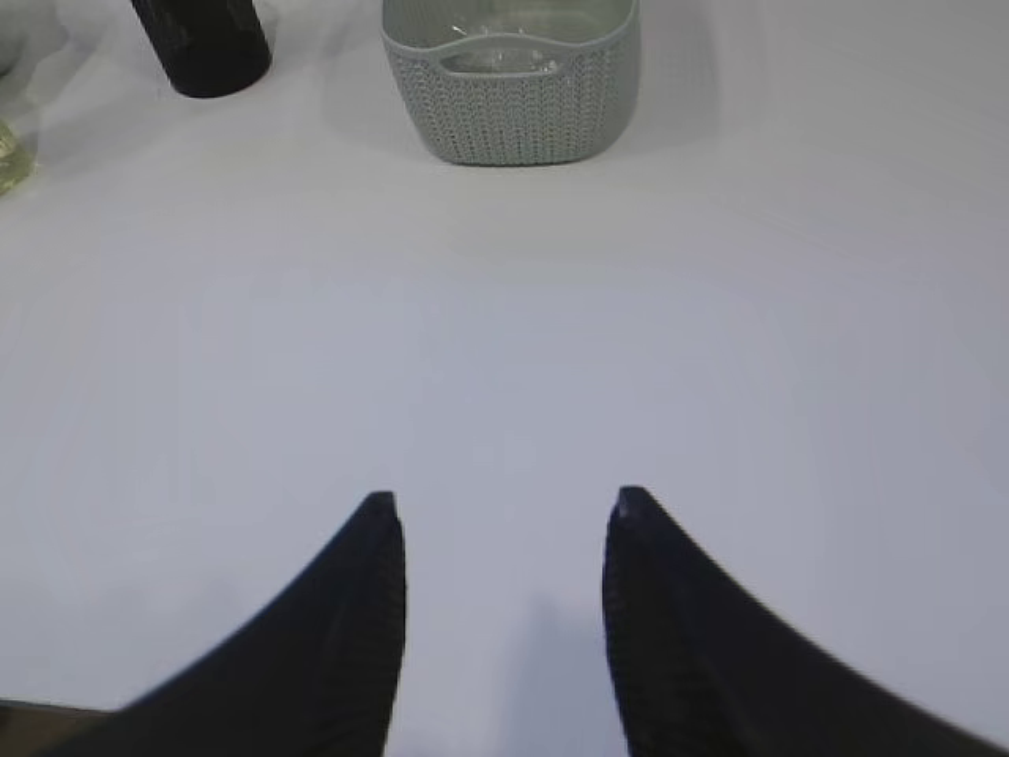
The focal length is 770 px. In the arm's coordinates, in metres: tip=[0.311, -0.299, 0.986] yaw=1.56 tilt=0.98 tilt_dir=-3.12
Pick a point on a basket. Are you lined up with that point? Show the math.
Basket: at (514, 93)
Where the gripper would land if lowered straight down: (524, 706)
Gap right in the image ≈ 0.006 m
Gap up in the image ≈ 0.322 m
Image right, in the arm's axes = (cos(yaw), sin(yaw)) = (cos(1.56), sin(1.56)) = (0.011, 1.000)
Image up, in the arm's axes = (-sin(yaw), cos(yaw)) = (-1.000, 0.011)
Move = gap right × image right + gap up × image up = 0.006 × (0.011, 1.000) + 0.322 × (-1.000, 0.011) = (-0.322, 0.010) m
Goal = tip + move = (0.311, -0.299) + (-0.322, 0.010) = (-0.011, -0.289) m
Distance to move = √((-0.322)² + 0.010²) = 0.322 m
Lined up (within 0.02 m)? 0.322 ≥ 0.02, so no
